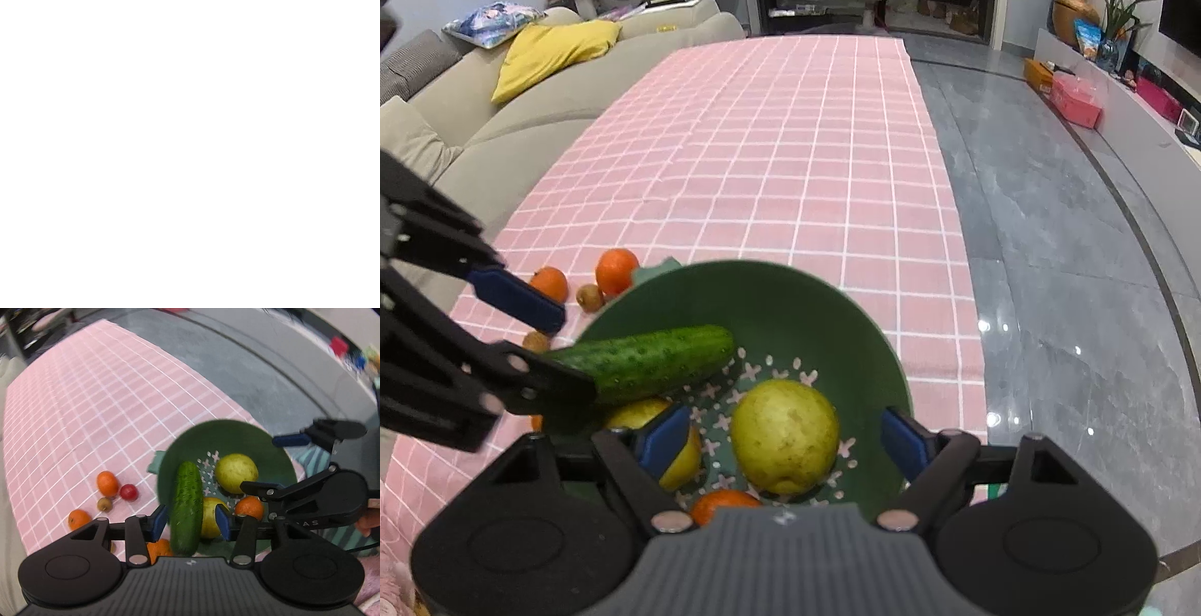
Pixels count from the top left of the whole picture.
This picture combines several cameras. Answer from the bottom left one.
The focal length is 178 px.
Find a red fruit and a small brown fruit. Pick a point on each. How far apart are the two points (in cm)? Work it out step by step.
Red fruit: at (129, 492), depth ≈ 27.5 cm
Small brown fruit: at (104, 503), depth ≈ 26.7 cm
Gap in the image plane ≈ 4.7 cm
Depth gap = 27.5 − 26.7 = 0.8 cm
Straight-line distance = √(gap in the image plane² + depth gap²) = √(4.7² + 0.8²) = 4.8 cm
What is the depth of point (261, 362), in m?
1.075
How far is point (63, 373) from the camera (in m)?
0.419
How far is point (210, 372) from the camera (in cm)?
99.6
